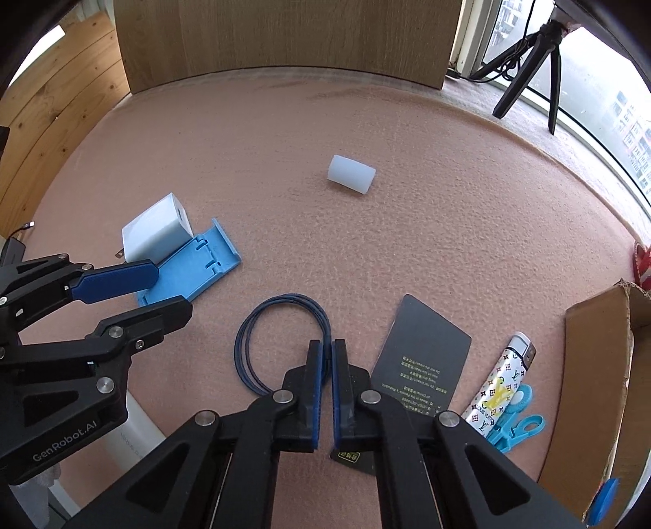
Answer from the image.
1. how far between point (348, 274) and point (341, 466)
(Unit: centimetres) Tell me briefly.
The actual distance between point (348, 274) and point (341, 466) is close to 11 centimetres.
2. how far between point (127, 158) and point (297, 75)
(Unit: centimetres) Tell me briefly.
The actual distance between point (127, 158) and point (297, 75) is close to 23 centimetres.
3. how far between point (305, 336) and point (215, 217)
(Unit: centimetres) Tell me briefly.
The actual distance between point (305, 336) and point (215, 217) is close to 10 centimetres.
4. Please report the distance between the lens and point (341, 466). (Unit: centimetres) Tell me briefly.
Looking through the camera, point (341, 466) is about 11 centimetres away.
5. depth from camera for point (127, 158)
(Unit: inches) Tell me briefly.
The distance from the camera to point (127, 158) is 8 inches.
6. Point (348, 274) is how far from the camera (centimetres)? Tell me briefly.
The camera sees point (348, 274) at a depth of 14 centimetres.
